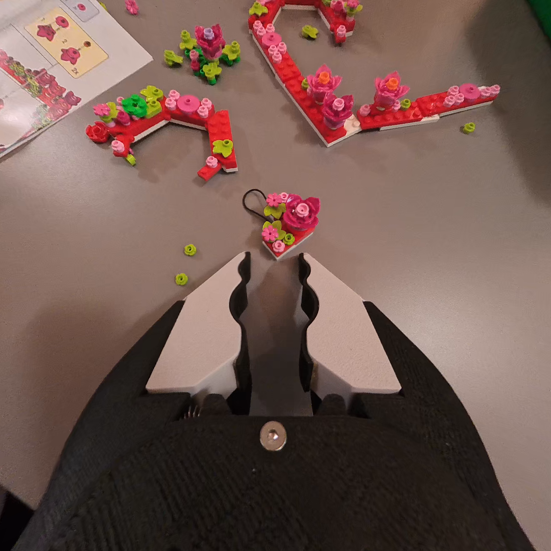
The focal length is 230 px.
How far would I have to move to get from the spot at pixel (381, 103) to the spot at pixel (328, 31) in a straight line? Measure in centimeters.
10.8 centimeters
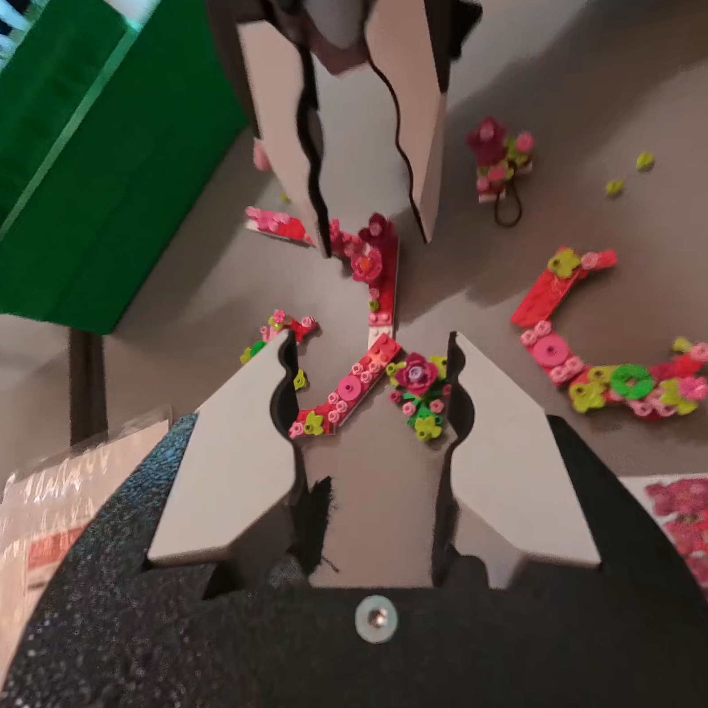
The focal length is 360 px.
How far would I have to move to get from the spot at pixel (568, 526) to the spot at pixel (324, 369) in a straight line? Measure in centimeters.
19.3 centimeters
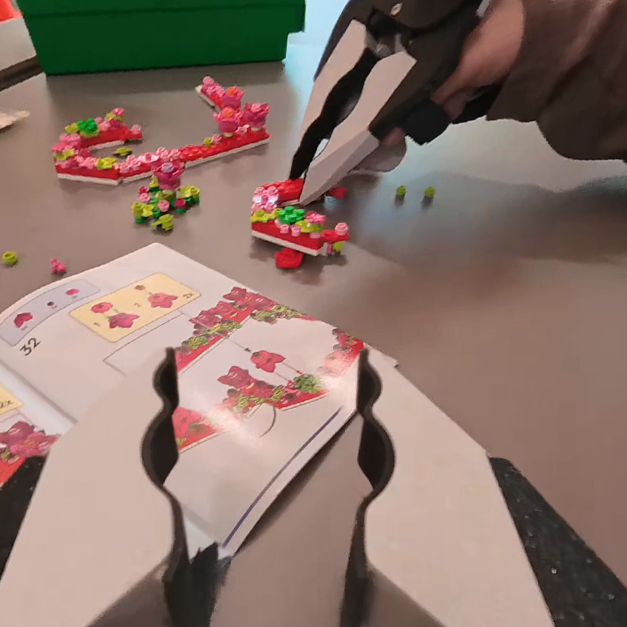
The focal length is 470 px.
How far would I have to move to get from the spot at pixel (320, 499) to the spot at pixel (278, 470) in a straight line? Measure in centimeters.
2.0 centimeters
